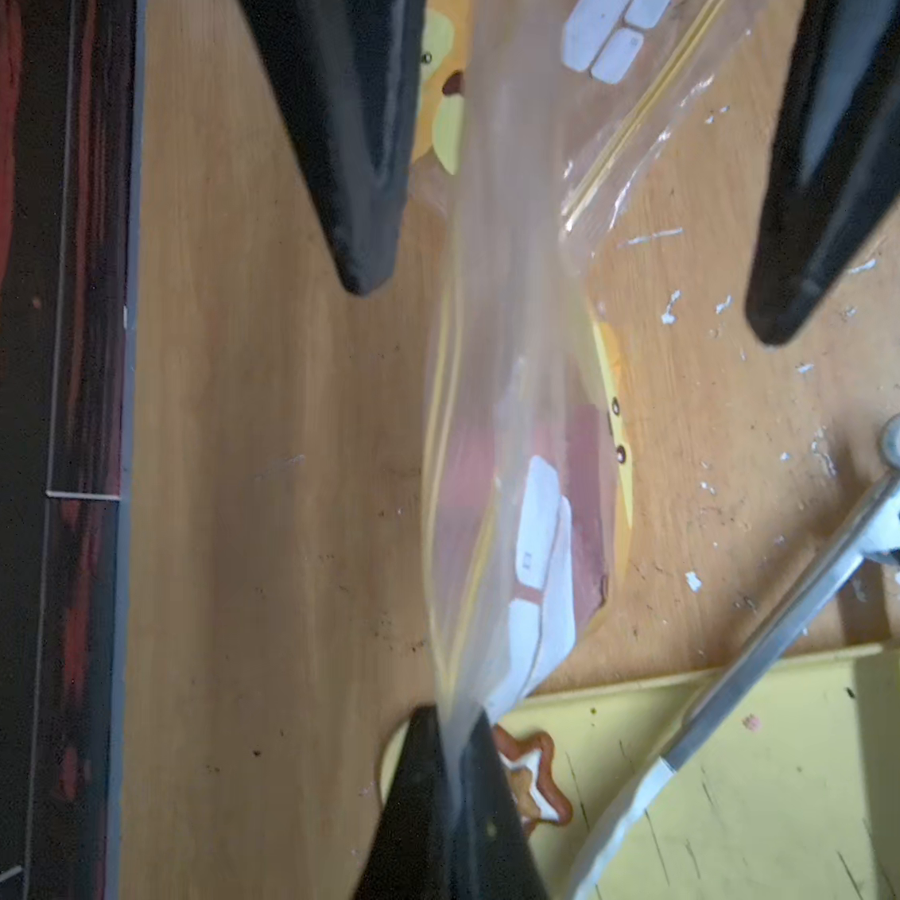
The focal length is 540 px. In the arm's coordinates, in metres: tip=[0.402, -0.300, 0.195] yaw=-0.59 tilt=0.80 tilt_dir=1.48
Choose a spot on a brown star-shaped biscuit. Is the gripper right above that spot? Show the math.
Brown star-shaped biscuit: pixel (541, 798)
Going straight down, the gripper lands at: (608, 619)
Error right in the image ≈ -0.034 m
Error up in the image ≈ -0.075 m
Image right, in the arm's axes = (cos(yaw), sin(yaw)) = (cos(-0.59), sin(-0.59)) = (0.831, -0.556)
Image up, in the arm's axes = (-sin(yaw), cos(yaw)) = (0.556, 0.831)
Move = error right · image right + error up · image up = -0.034 · (0.831, -0.556) + (-0.075) · (0.556, 0.831) = (-0.070, -0.043) m
Goal = tip + move = (0.402, -0.300) + (-0.070, -0.043) = (0.332, -0.343) m
Distance to move = √((-0.070)² + (-0.043)²) = 0.082 m
Lined up (within 0.02 m)? 0.082 ≥ 0.02, so no
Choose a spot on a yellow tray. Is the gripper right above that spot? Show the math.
Yellow tray: pixel (789, 812)
Going straight down, the gripper lands at: (608, 619)
Error right in the image ≈ 0.065 m
Error up in the image ≈ -0.067 m
Image right, in the arm's axes = (cos(yaw), sin(yaw)) = (cos(-0.59), sin(-0.59)) = (0.831, -0.556)
Image up, in the arm's axes = (-sin(yaw), cos(yaw)) = (0.556, 0.831)
Move = error right · image right + error up · image up = 0.065 · (0.831, -0.556) + (-0.067) · (0.556, 0.831) = (0.017, -0.092) m
Goal = tip + move = (0.402, -0.300) + (0.017, -0.092) = (0.419, -0.392) m
Distance to move = √(0.017² + (-0.092)²) = 0.094 m
Lined up (within 0.02 m)? 0.094 ≥ 0.02, so no
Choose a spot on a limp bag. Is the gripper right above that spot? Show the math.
Limp bag: pixel (593, 40)
Going straight down, the gripper lands at: (608, 619)
Error right in the image ≈ 0.014 m, ignoring height (the point only appears left of the landing spot because of the viewpoint)
Error up in the image ≈ 0.288 m
Image right, in the arm's axes = (cos(yaw), sin(yaw)) = (cos(-0.59), sin(-0.59)) = (0.831, -0.556)
Image up, in the arm's axes = (-sin(yaw), cos(yaw)) = (0.556, 0.831)
Move = error right · image right + error up · image up = 0.014 · (0.831, -0.556) + 0.288 · (0.556, 0.831) = (0.172, 0.232) m
Goal = tip + move = (0.402, -0.300) + (0.172, 0.232) = (0.574, -0.068) m
Distance to move = √(0.172² + 0.232²) = 0.289 m
Lined up (within 0.02 m)? 0.289 ≥ 0.02, so no
